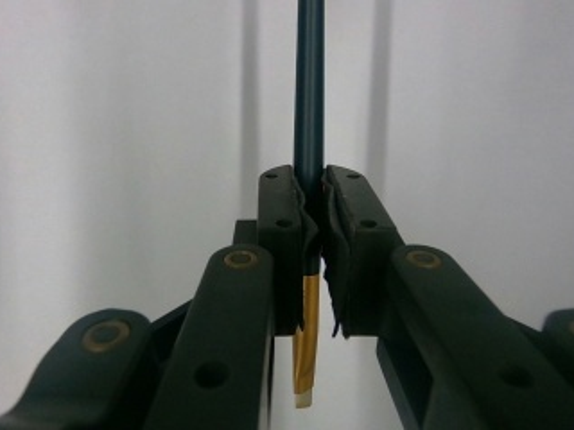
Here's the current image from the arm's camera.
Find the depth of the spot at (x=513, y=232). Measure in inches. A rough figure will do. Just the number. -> 7
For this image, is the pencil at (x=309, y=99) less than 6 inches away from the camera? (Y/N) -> Y
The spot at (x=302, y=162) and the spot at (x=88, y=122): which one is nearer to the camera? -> spot at (x=302, y=162)
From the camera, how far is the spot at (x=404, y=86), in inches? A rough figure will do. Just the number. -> 6
